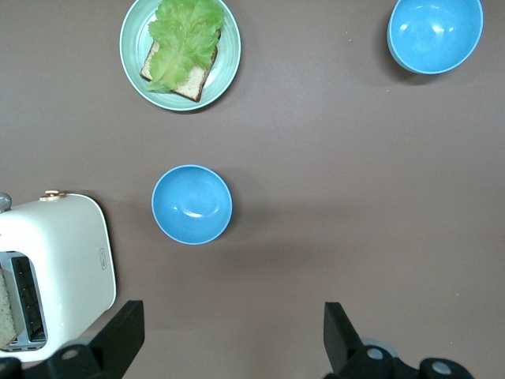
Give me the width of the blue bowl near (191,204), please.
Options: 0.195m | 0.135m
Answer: 0.135m
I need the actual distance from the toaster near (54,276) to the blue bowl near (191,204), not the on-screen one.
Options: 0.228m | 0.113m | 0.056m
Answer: 0.228m
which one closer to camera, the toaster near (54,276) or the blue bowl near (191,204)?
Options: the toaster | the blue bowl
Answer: the toaster
